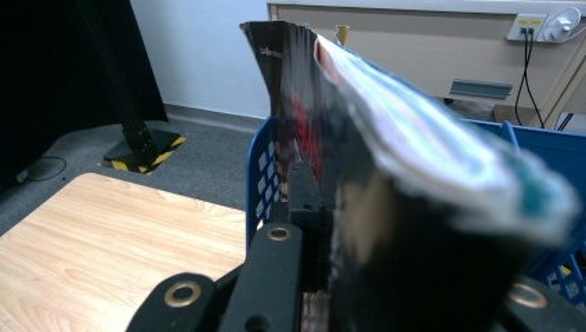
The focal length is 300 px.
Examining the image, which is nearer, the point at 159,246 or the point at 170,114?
the point at 159,246

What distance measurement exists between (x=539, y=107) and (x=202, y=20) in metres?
1.506

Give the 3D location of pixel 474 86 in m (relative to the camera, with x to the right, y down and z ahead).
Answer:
(0.765, -0.333, 1.251)

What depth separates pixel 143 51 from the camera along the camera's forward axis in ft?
4.580

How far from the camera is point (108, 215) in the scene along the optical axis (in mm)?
521

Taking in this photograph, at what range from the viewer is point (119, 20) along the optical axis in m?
1.280

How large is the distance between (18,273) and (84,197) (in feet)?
0.499

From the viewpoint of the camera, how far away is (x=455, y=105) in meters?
1.345

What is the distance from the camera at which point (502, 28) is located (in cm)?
107.8

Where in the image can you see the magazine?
[386, 166]

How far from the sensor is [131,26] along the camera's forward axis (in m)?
1.312

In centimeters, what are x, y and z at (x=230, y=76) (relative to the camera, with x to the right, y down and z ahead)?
(-32.5, -46.5, 156.8)

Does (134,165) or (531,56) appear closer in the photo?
(531,56)

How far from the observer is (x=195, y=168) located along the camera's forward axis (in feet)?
4.987

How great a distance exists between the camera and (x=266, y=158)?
0.230 metres

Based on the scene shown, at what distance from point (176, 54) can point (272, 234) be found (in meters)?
1.726

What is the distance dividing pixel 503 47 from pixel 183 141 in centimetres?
155.4

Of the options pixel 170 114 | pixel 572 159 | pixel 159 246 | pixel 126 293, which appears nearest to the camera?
pixel 572 159
